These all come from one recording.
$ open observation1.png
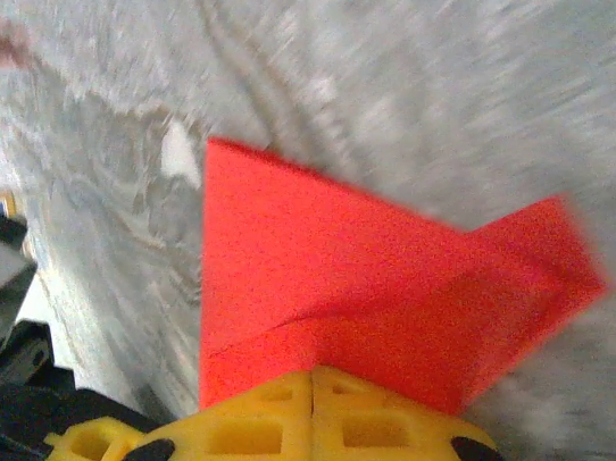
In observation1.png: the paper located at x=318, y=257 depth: 8.7 cm
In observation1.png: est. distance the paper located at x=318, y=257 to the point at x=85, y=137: 13.1 cm
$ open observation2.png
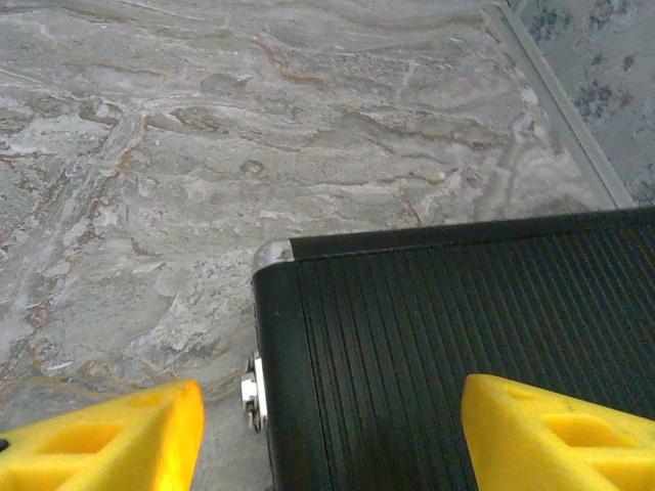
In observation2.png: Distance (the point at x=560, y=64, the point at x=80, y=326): 44.7 cm
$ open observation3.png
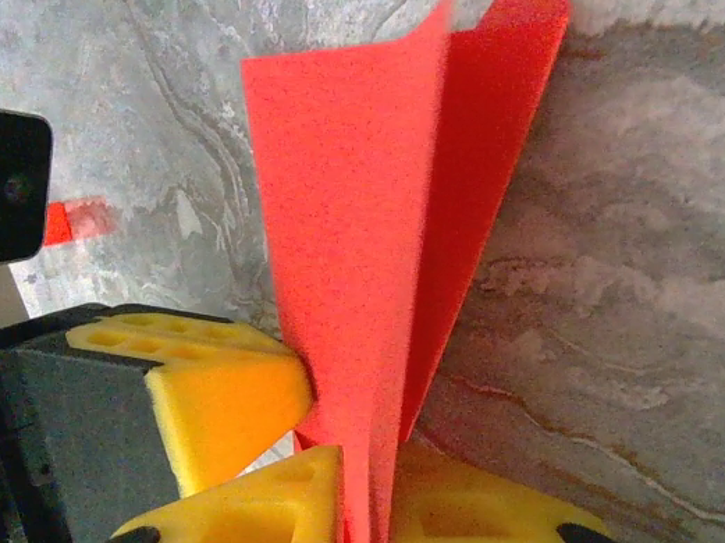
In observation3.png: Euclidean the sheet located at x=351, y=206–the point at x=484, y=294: 3.1 cm
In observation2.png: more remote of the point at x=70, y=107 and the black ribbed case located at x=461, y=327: the point at x=70, y=107
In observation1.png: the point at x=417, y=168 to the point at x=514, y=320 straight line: 2.7 cm
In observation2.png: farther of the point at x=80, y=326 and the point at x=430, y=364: the point at x=80, y=326
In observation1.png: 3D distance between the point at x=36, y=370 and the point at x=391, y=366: 14.9 cm
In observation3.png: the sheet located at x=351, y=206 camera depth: 10.4 cm
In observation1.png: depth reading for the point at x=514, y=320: 6.1 cm
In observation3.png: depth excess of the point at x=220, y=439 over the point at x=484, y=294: 3.6 cm
